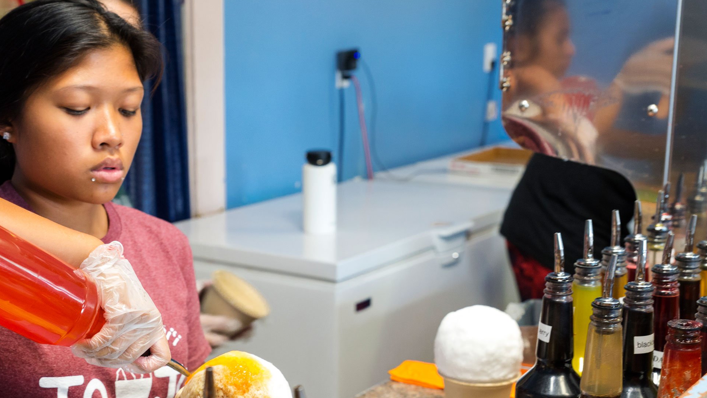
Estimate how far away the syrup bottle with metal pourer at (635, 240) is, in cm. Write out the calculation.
Edges: (639, 200), (645, 281)
Actual span ≈ 12.5 cm
Span in pixels = √((645 − 639)² + (281 − 200)²) = 81 px
Focal length ≈ 870 px
Depth = focal length × actual span ÷ span in pixels = 870 × 12.5 ÷ 81 = 134.3 cm
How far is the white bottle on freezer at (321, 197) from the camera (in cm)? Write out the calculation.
Edges: (319, 149), (319, 234)
Actual span ≈ 26.4 cm
Span in pixels = 234 − 149 = 85 px
Depth = focal length × actual span ÷ span in pixels = 870 × 26.4 ÷ 85 = 270.2 cm
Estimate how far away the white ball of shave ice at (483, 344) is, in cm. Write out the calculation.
Edges: (434, 345), (522, 345)
Actual span ≈ 14.0 cm
Span in pixels = 522 − 434 = 88 px
Depth = focal length × actual span ÷ span in pixels = 870 × 14.0 ÷ 88 = 138.4 cm
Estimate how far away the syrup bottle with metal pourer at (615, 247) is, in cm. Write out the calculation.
Edges: (613, 210), (615, 298)
Actual span ≈ 12.6 cm
Span in pixels = √((615 − 613)² + (298 − 210)²) = 88 px
Depth = focal length × actual span ÷ span in pixels = 870 × 12.6 ÷ 88 = 124.6 cm
